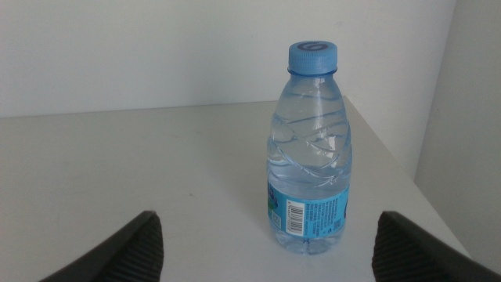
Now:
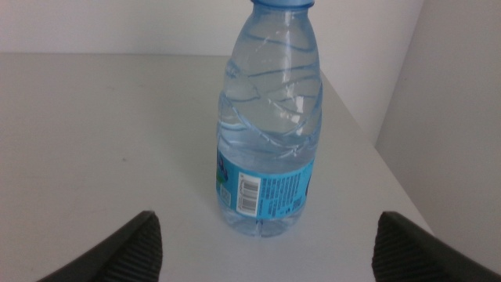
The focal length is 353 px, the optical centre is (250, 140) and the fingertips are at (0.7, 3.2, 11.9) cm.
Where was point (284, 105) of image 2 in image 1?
[319, 145]
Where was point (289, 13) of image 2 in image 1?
[318, 79]
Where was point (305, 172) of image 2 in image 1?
[342, 198]
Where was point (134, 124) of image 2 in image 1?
[195, 165]
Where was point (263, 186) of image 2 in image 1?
[307, 210]
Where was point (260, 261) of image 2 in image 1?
[309, 275]
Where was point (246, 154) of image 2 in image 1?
[292, 185]
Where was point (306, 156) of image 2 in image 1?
[341, 184]
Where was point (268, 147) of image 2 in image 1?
[308, 178]
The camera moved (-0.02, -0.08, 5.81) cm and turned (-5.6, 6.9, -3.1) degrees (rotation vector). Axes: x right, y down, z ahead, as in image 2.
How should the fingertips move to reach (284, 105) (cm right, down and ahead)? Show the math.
Same point in image 1: (319, 145)
Lens distortion: small
Corrected for the turn = (319, 145) rotated by (5.6, -6.9, 3.1) degrees = (276, 113)
Parallax in x = 276 - 284 = -8 px, too small to triangulate
Depth by eye ~ 19.8 cm
Right of the camera = (x - centre x) * depth / focal length = (284 - 250) * 19.8 / 353 = 1.9 cm
Down from the camera = (y - centre y) * depth / focal length = (105 - 140) * 19.8 / 353 = -2.0 cm
From the fingertips = (right, down, depth) - fingertips = (1.9, -2.0, 19.8) - (0.7, 3.2, 11.9) = (1.2, -5.2, 7.9) cm
Between the fingers? no
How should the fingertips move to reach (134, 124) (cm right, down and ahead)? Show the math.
Same point in image 1: (195, 165)
Lens distortion: small
Corrected for the turn = (195, 165) rotated by (5.6, -6.9, 3.1) degrees = (150, 126)
Parallax in x = 150 - 134 = 16 px
Pixels from centre = 150 - 250 = -100 px
Depth = (focal length * move right - pixels from centre * move ahead) / parallax = (353 * (-0.02) - (-100) * 5.81) / 16 = (-7.06 - (-581)) / 16 = 573.94 / 16 = 35.9 cm
Right of the camera = (x - centre x) * depth / focal length = (134 - 250) * 35.9 / 353 = -11.8 cm
Down from the camera = (y - centre y) * depth / focal length = (124 - 140) * 35.9 / 353 = -1.6 cm
From the fingertips = (right, down, depth) - fingertips = (-11.8, -1.6, 35.9) - (0.7, 3.2, 11.9) = (-12.5, -4.8, 24.0) cm
Between the fingers? no
